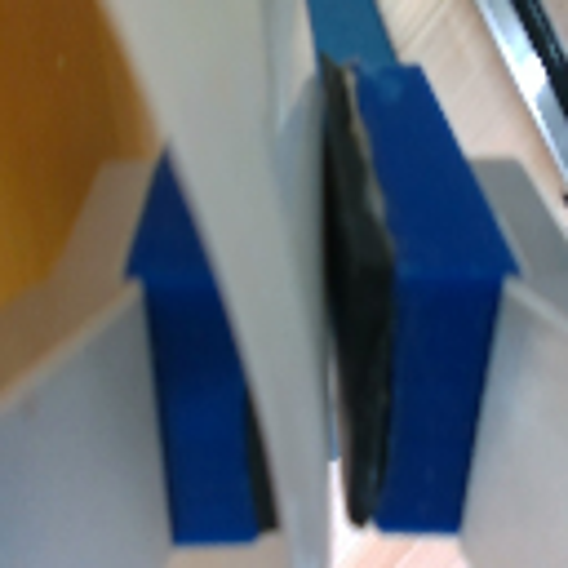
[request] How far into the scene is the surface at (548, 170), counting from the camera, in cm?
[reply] 39.0 centimeters
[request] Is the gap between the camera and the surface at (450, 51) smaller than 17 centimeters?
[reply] no
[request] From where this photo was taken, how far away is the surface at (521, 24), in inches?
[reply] 14.5 inches
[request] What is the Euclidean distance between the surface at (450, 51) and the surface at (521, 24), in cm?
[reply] 4.7 centimeters
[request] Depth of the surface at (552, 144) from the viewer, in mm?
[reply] 377 millimeters
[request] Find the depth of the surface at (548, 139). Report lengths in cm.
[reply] 37.8 centimeters
